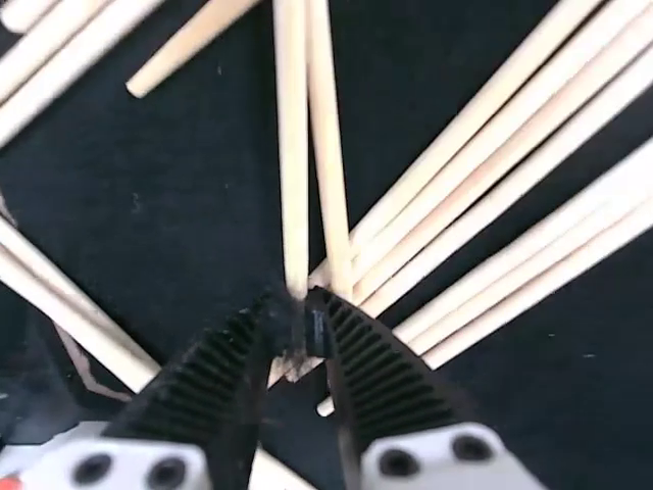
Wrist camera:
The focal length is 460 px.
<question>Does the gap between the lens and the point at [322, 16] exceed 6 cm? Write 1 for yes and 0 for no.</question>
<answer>1</answer>
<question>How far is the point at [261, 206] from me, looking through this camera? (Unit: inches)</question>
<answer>4.7 in</answer>
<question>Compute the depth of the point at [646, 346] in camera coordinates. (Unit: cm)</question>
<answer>13.6 cm</answer>
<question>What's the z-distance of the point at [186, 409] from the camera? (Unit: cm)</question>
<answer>8.7 cm</answer>
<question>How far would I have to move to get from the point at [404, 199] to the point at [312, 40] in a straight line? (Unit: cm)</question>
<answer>4.3 cm</answer>
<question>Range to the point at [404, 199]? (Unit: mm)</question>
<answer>115 mm</answer>
